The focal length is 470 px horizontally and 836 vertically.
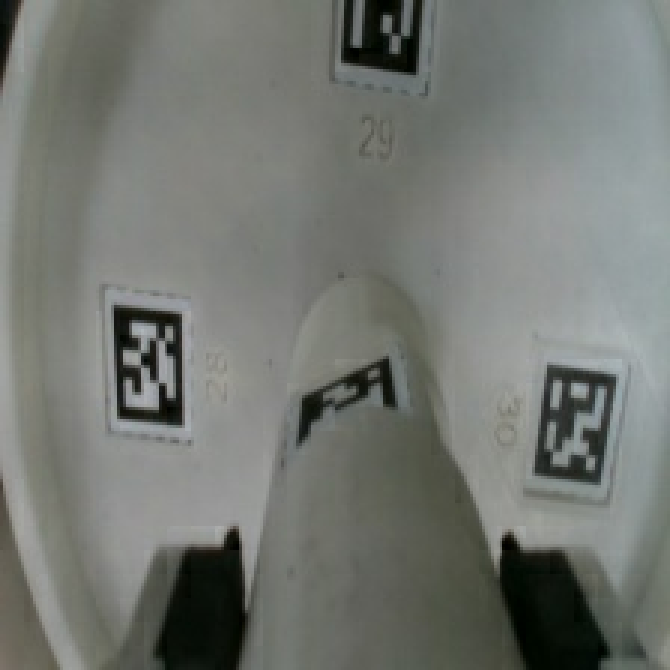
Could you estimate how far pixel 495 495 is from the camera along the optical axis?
144 mm

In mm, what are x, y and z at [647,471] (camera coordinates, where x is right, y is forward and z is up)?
(92, 141, -24)

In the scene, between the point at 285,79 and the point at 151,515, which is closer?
the point at 285,79

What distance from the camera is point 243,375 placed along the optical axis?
0.142 m

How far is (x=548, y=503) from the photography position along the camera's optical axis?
5.68 inches

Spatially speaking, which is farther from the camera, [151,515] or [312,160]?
[151,515]

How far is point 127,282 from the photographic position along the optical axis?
0.138 m

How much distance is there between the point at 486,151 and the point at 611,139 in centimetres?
3.3

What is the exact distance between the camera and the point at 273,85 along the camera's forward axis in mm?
128

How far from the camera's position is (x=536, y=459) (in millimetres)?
142

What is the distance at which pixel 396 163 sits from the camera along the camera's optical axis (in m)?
0.130

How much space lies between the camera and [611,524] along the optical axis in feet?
0.474

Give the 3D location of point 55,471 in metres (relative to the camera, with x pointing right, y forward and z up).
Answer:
(-0.088, 0.147, -0.025)

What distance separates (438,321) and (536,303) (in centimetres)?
2.8

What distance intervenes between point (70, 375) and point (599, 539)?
0.163m

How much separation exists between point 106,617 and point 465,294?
130 mm

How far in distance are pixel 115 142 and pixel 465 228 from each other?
9.8cm

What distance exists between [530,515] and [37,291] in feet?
0.496

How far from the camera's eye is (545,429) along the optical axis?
141 millimetres

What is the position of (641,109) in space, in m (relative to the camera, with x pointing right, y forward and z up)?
(0.080, 0.125, 0.033)
